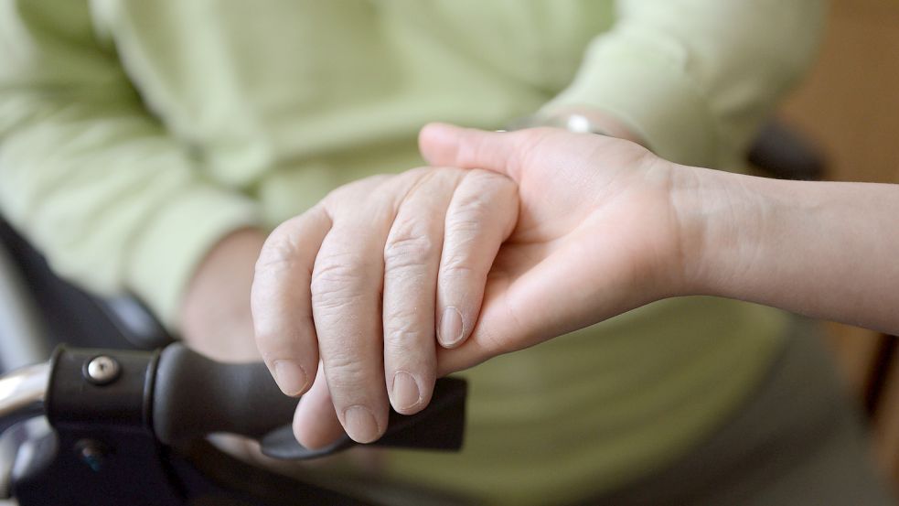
Quick check: width of the black rubber handle grip at (270, 412)? I need it in millimetres. Just the number.

34

What is the maximum extent of the black rubber handle grip at (270, 412)? I need it in millimetres. Just the number.

115

which one closer to camera, the black rubber handle grip at (270, 412) or the silver bracelet at (560, 123)?

black rubber handle grip

